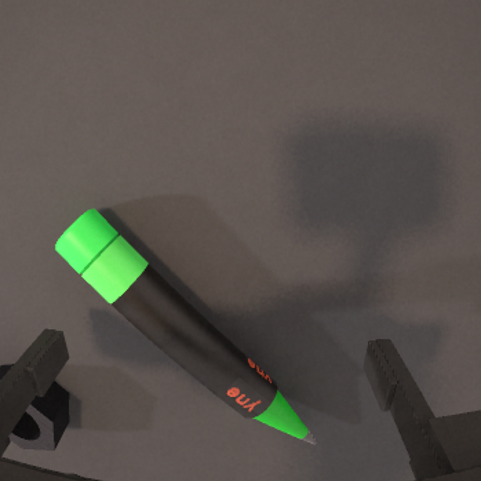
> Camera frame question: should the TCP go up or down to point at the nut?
Down
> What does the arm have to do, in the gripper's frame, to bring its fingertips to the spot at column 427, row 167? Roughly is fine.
Right by 7 cm, up by 6 cm, forward by 2 cm
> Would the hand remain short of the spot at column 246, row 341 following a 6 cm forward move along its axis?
Nope
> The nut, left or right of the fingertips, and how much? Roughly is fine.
Left by 8 cm
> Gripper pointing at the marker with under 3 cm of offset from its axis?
Yep
